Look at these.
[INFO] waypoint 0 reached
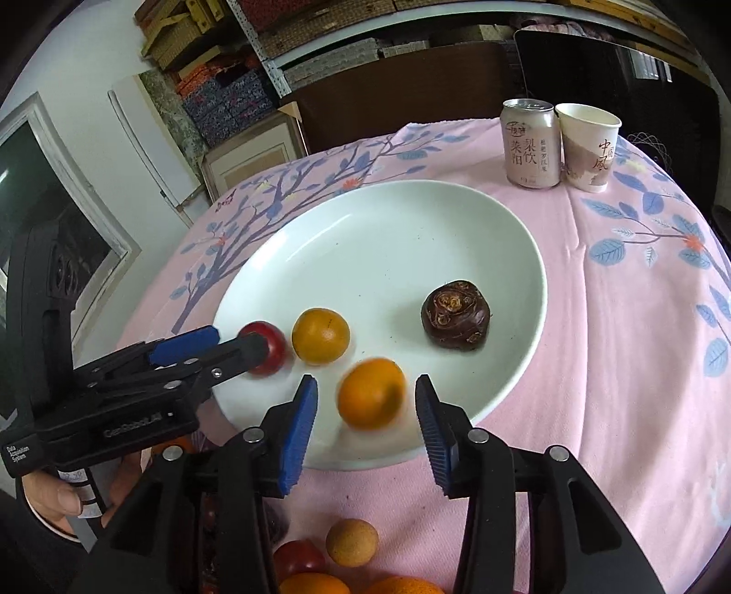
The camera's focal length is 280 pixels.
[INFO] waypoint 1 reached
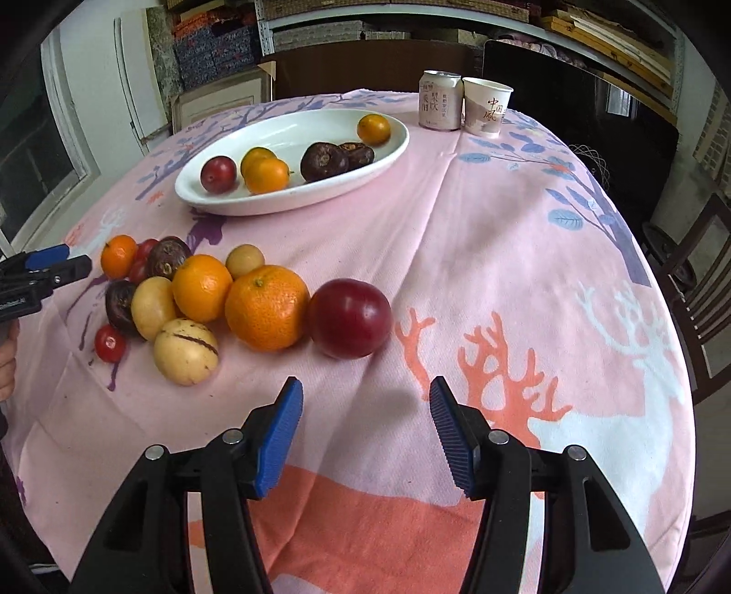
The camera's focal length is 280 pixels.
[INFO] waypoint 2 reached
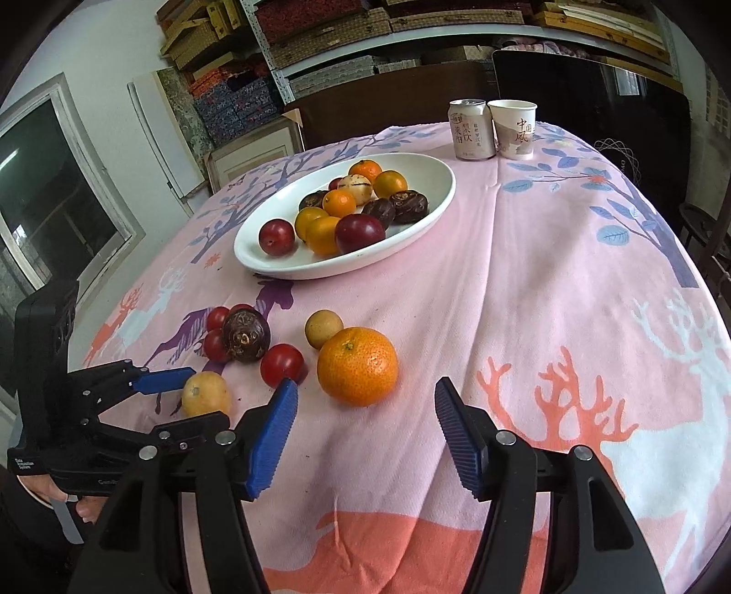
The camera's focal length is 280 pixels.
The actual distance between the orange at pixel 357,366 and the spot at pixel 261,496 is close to 104 mm.
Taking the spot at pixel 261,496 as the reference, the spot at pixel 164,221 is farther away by 1009 mm.
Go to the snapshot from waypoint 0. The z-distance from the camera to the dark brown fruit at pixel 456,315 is 155 mm.
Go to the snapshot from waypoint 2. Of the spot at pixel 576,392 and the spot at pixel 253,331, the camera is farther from the spot at pixel 253,331.
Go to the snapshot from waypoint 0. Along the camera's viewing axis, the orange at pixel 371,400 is 134 mm out.
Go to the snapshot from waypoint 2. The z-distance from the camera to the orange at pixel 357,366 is 143 mm.
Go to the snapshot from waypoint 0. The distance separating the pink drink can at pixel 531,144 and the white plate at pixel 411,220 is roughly 146 mm.
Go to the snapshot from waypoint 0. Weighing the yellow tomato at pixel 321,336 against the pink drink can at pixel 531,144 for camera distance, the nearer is the yellow tomato.
